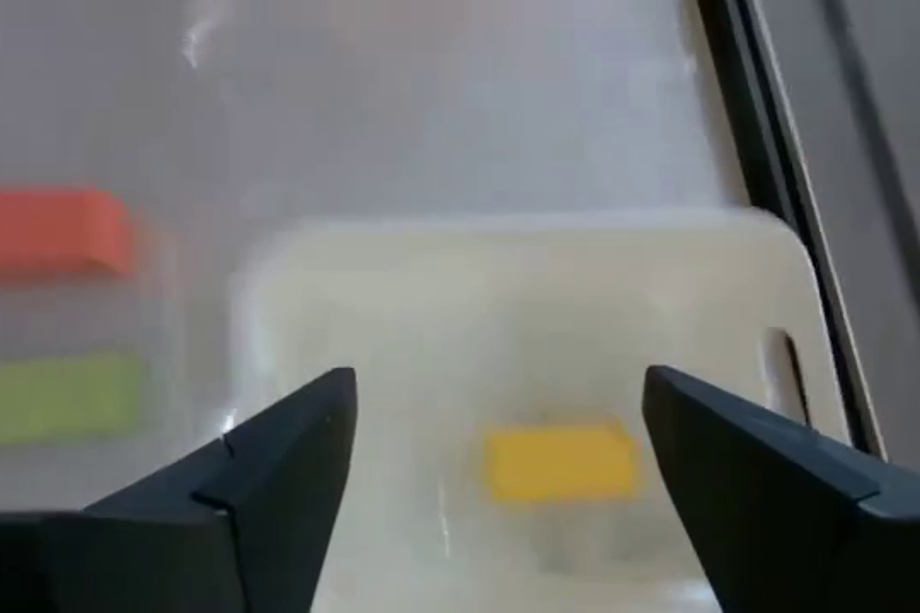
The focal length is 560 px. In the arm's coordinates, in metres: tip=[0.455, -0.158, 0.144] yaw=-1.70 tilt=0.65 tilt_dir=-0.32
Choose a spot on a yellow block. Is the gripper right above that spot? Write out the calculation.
Yellow block: pixel (554, 465)
Going straight down, the gripper lands at: (441, 429)
Offset right in the image: about 0.049 m
Offset up in the image: about -0.014 m
Image right, in the arm's axes = (cos(yaw), sin(yaw)) = (cos(-1.70), sin(-1.70)) = (-0.129, -0.992)
Image up, in the arm's axes = (-sin(yaw), cos(yaw)) = (0.992, -0.129)
Move = offset right * image right + offset up * image up = 0.049 * (-0.129, -0.992) + (-0.014) * (0.992, -0.129) = (-0.020, -0.047) m
Target = tip + move = (0.455, -0.158) + (-0.020, -0.047) = (0.435, -0.205) m
Length of the move = sqrt((-0.020)^2 + (-0.047)^2) = 0.051 m
Lined up (within 0.02 m)? 0.051 >= 0.02, so no
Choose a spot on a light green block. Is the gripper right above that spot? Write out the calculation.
Light green block: pixel (34, 401)
Going straight down, the gripper lands at: (441, 429)
Offset right in the image: about -0.161 m
Offset up in the image: about 0.008 m
Image right, in the arm's axes = (cos(yaw), sin(yaw)) = (cos(-1.70), sin(-1.70)) = (-0.129, -0.992)
Image up, in the arm's axes = (-sin(yaw), cos(yaw)) = (0.992, -0.129)
Move = offset right * image right + offset up * image up = -0.161 * (-0.129, -0.992) + 0.008 * (0.992, -0.129) = (0.029, 0.159) m
Target = tip + move = (0.455, -0.158) + (0.029, 0.159) = (0.484, 0.001) m
Length of the move = sqrt(0.029^2 + 0.159^2) = 0.162 m
Lined up (within 0.02 m)? 0.162 >= 0.02, so no
